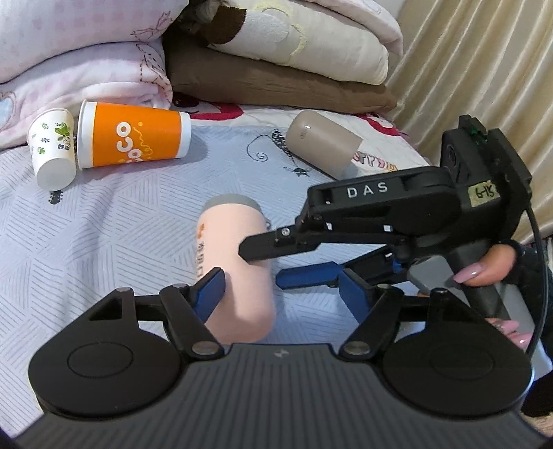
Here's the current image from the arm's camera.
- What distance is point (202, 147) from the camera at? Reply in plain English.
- I'd say 344 millimetres.
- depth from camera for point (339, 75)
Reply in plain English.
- Estimated at 556 millimetres.
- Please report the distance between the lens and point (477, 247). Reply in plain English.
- 133 millimetres from the camera.
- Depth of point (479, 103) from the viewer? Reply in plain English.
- 696 millimetres.
